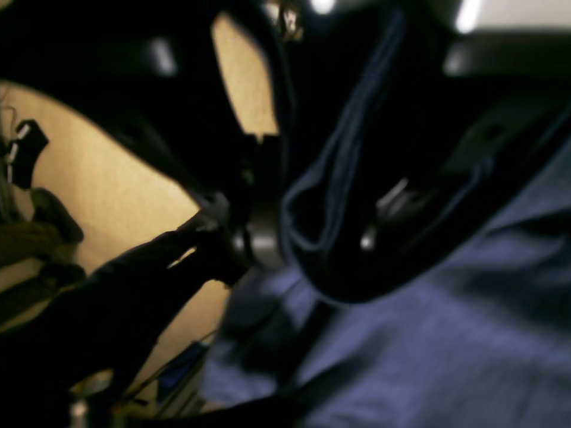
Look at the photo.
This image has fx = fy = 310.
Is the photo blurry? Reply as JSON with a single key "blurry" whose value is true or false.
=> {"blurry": true}
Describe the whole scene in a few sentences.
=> A blurry, dimly lit close-up shows dark shapes across the middle and top, with folded blue material at the lower right. A tan surface shows on the left, with dark, cluttered objects along the edge.
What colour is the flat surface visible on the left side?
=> Tan
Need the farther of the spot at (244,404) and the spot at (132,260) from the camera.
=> The spot at (132,260)
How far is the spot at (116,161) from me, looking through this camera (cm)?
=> Roughly 134.2 centimeters
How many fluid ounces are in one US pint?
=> One US pint contains 16 US fluid ounces.
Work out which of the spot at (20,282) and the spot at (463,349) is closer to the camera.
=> The spot at (463,349)
